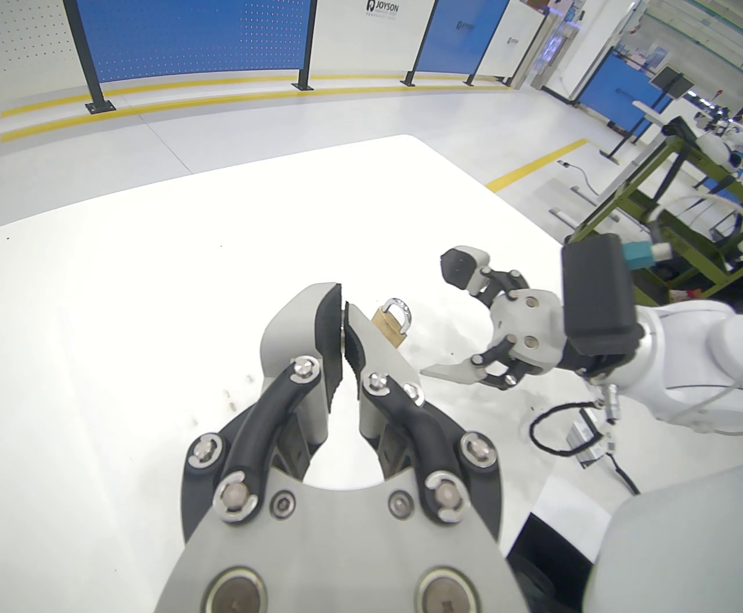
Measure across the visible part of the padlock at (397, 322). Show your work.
True size ≈ 3.9 cm
Edges: (382, 305), (406, 332)
Size in the image = √((406 − 382)² + (332 − 305)²) = 36 px
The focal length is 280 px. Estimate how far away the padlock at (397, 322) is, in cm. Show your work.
Depth = focal length × true size / size in the image = 280 × 3.9 / 36 = 30.3 cm
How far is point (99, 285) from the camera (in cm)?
27.9
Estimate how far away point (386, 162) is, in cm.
56.1
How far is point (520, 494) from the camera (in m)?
0.267
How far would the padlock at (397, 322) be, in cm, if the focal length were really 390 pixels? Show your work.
Depth = focal length × true size / size in the image = 390 × 3.9 / 36 = 42.2 cm
